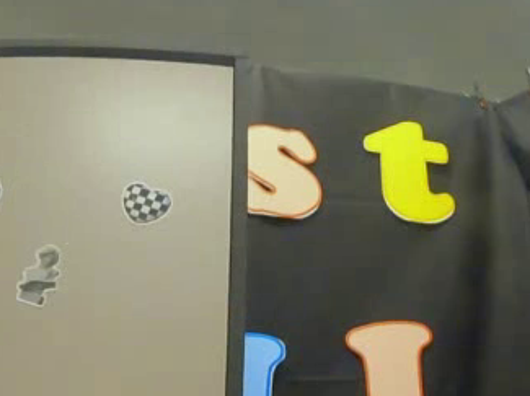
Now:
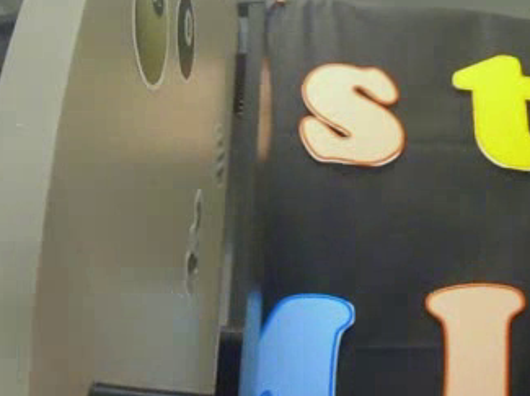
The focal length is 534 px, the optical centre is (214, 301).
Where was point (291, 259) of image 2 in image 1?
hidden
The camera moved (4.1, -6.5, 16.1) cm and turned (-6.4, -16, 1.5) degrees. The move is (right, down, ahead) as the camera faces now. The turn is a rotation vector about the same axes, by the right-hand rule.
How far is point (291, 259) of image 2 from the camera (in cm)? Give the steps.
Match in image 1: hidden, so can't triangulate
Depth ≈ 80.2 cm
